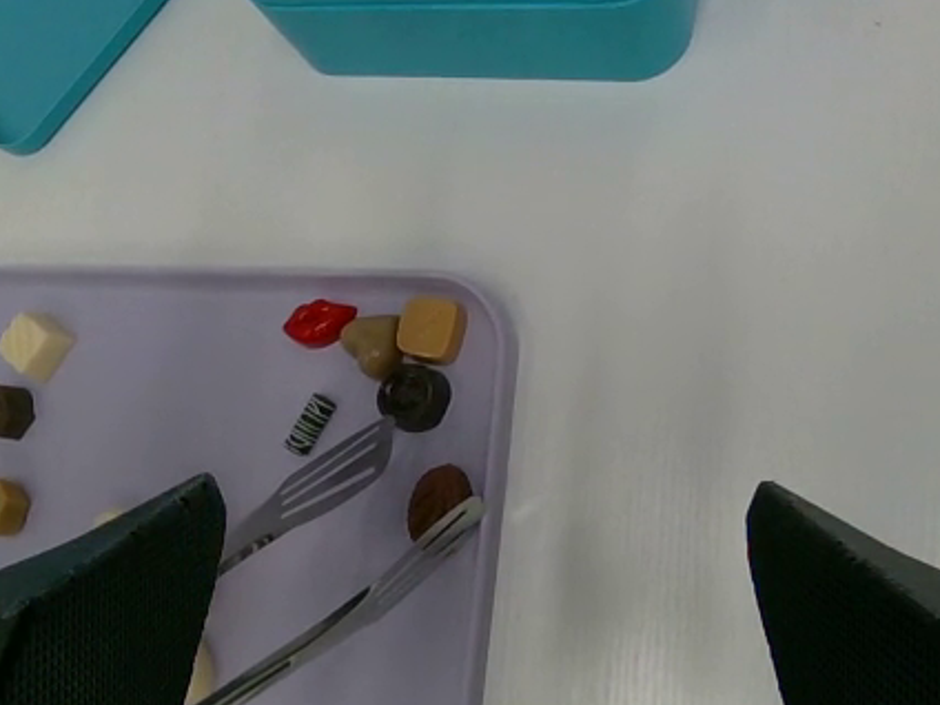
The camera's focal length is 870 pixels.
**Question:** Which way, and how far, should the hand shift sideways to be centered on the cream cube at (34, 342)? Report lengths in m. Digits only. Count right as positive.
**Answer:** -0.215

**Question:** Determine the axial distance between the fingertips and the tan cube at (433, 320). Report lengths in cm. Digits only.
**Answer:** 16.5

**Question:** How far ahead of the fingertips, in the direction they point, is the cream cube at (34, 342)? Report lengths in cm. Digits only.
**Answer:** 19.5

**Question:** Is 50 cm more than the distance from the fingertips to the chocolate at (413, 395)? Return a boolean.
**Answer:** True

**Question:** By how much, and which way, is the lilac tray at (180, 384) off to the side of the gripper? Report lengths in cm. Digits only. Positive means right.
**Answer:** -14.2

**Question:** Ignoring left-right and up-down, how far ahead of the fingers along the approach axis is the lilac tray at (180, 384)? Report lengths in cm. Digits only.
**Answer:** 17.3

